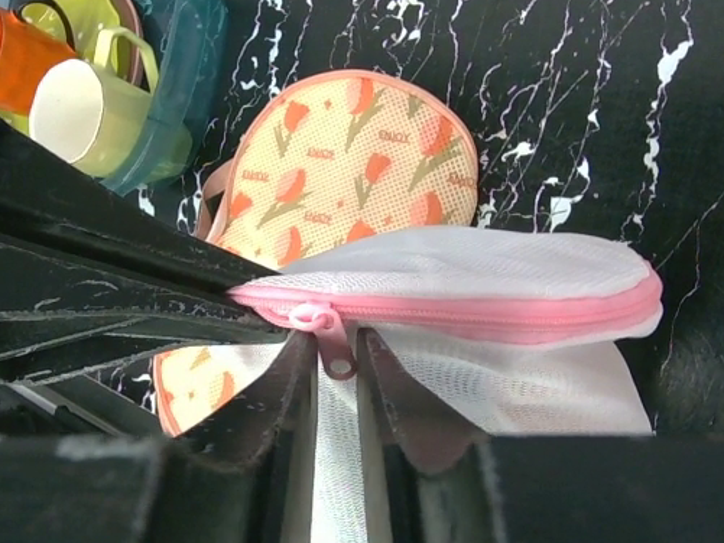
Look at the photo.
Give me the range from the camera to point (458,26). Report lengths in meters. 0.410 meters.
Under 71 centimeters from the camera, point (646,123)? Yes.
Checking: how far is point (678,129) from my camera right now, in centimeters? 34.4 centimeters.
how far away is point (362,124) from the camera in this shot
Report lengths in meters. 0.399 meters.
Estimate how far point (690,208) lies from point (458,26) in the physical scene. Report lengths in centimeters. 20.0 centimeters.
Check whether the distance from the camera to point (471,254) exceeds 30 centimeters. No.
